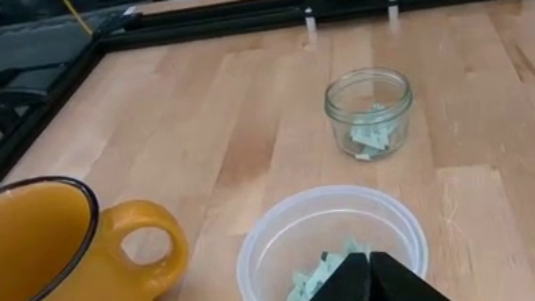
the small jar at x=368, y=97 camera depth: 15.2 in
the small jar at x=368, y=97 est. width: 2.6 in
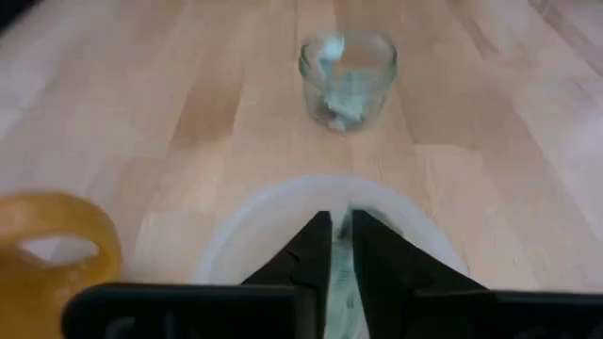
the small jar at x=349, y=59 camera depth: 9.3 in
